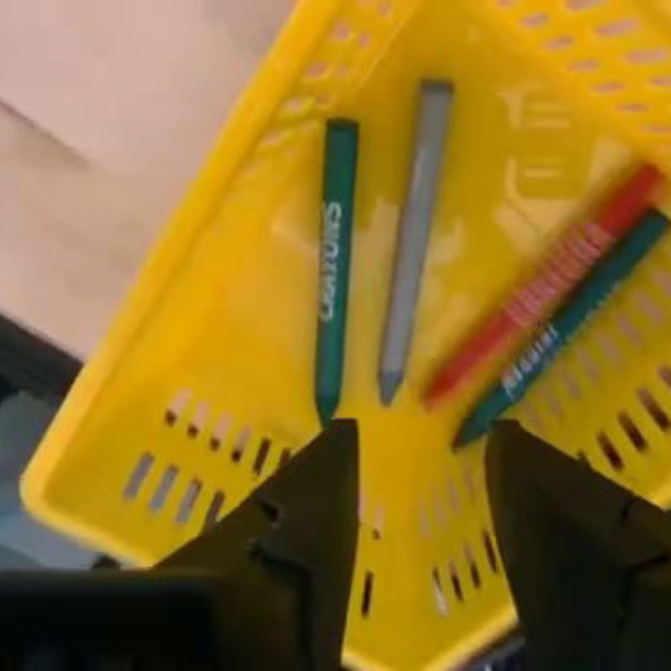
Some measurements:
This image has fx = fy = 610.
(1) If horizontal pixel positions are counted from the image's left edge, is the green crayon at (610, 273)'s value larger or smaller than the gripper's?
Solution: larger
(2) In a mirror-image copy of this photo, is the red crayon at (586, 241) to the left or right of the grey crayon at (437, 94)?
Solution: left
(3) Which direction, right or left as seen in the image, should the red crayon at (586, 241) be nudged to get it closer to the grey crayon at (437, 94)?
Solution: left
